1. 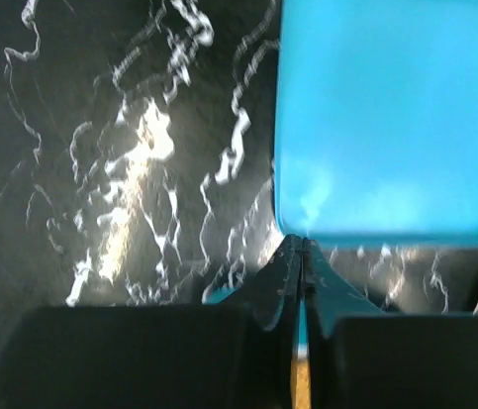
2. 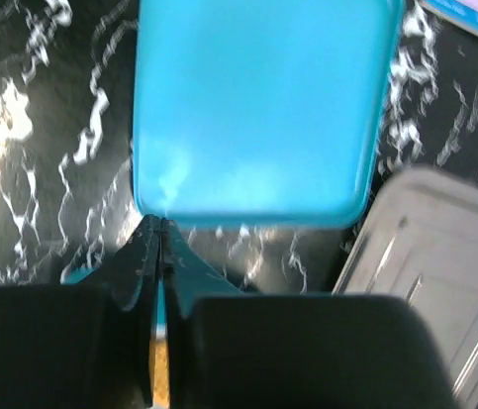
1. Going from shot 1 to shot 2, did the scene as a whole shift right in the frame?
no
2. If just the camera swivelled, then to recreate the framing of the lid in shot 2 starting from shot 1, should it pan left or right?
right
